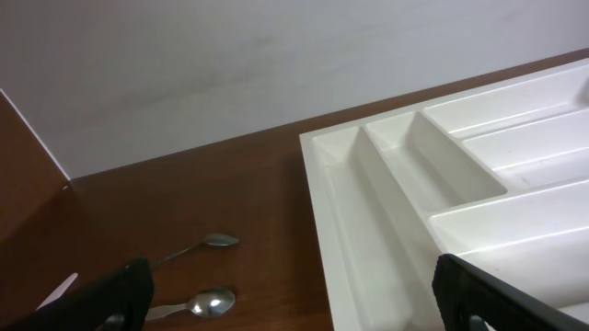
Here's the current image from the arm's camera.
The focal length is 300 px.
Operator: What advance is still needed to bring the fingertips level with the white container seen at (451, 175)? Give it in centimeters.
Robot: I'd say 23.9 cm.
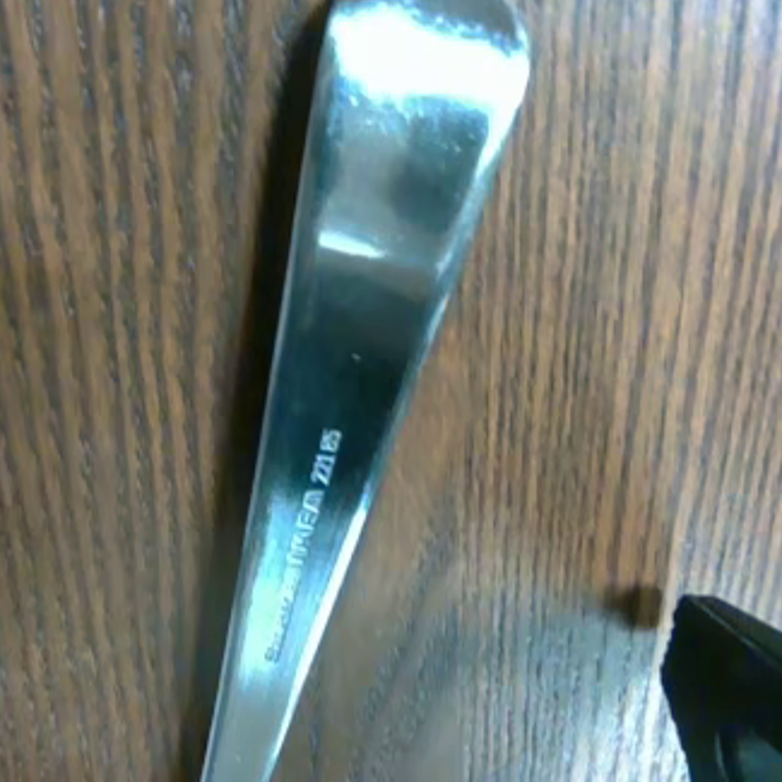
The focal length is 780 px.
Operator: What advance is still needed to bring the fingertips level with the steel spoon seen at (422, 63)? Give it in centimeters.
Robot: I'd say 0.5 cm.
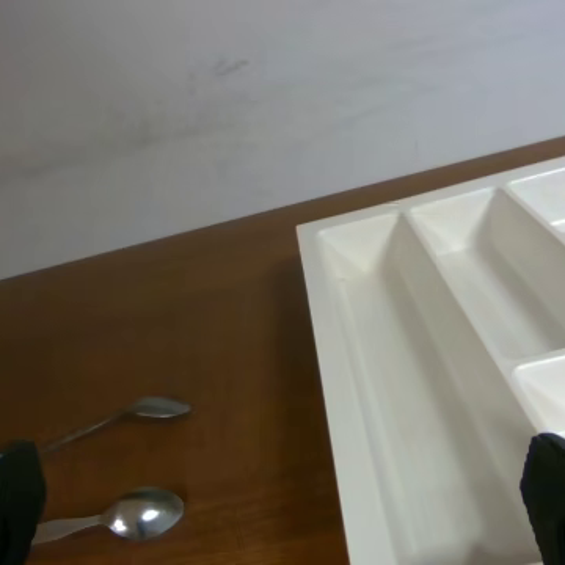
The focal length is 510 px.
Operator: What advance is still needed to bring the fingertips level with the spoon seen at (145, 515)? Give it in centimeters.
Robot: I'd say 12.7 cm.
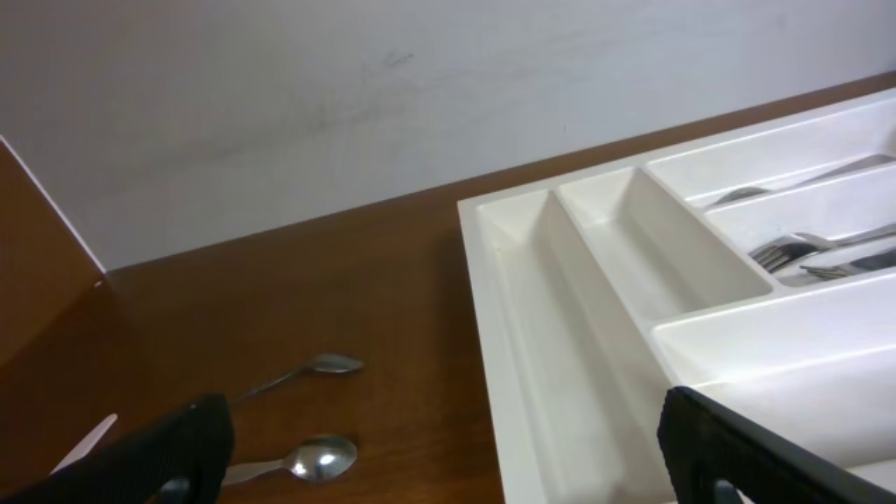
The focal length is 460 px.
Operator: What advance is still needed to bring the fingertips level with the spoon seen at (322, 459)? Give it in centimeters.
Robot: I'd say 12.7 cm.
